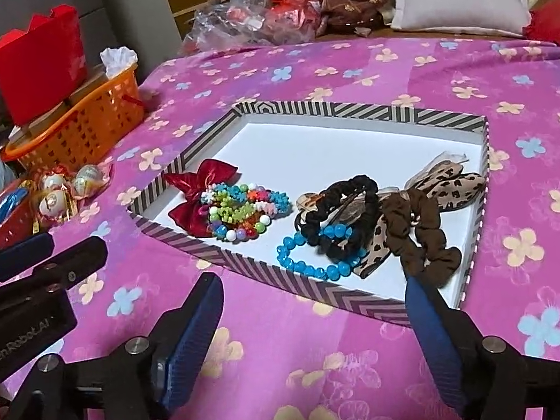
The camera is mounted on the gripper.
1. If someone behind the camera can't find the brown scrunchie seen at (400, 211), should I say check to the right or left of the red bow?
right
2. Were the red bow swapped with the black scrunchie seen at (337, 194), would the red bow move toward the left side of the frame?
no
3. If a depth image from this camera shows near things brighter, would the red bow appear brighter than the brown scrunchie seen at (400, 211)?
no
